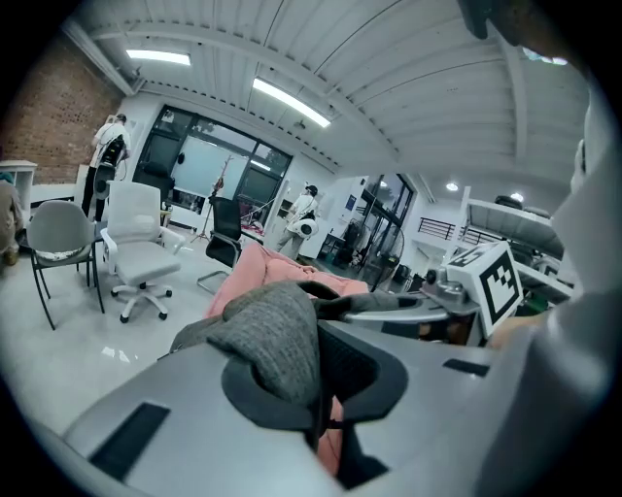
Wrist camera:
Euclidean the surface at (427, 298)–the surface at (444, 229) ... 8.4 metres.
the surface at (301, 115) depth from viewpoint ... 2.2 metres.
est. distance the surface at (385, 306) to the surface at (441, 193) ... 8.5 metres.
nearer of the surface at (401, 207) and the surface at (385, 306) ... The surface at (385, 306).
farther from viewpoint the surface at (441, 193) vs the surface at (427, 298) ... The surface at (441, 193).
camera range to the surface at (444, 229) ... 5.6 metres.
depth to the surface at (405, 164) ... 2.1 metres.
